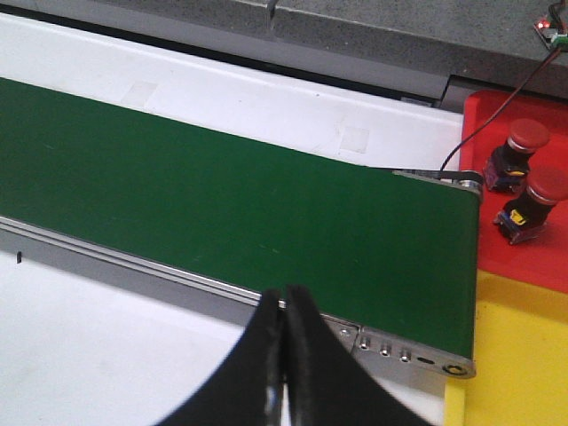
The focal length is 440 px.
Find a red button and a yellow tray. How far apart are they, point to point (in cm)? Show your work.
Red button: pixel (529, 133), depth ≈ 42.1 cm
Yellow tray: pixel (519, 386), depth ≈ 34.9 cm
Gap across the image ≈ 21.7 cm
Depth gap = 42.1 − 34.9 = 7.2 cm
Straight-line distance = √(gap across the image² + depth gap²) = √(21.7² + 7.2²) = 22.9 cm
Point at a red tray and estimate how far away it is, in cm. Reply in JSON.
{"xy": [537, 261], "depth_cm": 42.2}
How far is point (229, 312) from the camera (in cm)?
37.5
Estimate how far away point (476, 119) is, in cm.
50.3
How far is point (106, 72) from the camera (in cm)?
58.4
